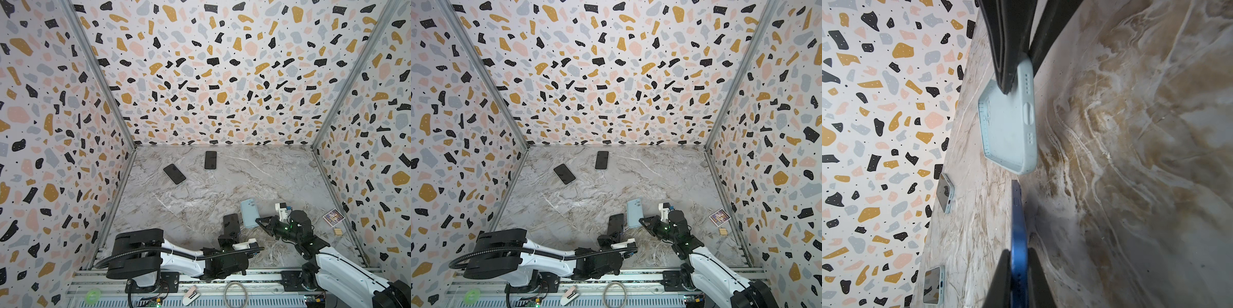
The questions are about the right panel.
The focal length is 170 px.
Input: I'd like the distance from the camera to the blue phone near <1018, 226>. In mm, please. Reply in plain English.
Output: The depth at the blue phone near <1018, 226> is 90 millimeters.
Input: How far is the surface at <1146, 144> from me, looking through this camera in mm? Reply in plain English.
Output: As far as I can tell, the surface at <1146, 144> is 128 millimeters from the camera.
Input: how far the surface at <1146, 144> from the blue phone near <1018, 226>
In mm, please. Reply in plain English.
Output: The Euclidean distance from the surface at <1146, 144> to the blue phone near <1018, 226> measures 105 millimeters.
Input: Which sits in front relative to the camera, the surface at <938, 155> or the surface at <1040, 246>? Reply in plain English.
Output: Comparing the surface at <938, 155> and the surface at <1040, 246>, the smaller distance from the camera belongs to the surface at <1040, 246>.
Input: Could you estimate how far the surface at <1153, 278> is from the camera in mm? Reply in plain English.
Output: In this image, the depth of the surface at <1153, 278> is roughly 108 millimeters.
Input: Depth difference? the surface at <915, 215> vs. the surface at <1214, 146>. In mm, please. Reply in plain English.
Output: The surface at <915, 215> is more remote from the camera than the surface at <1214, 146> by 504 millimeters.
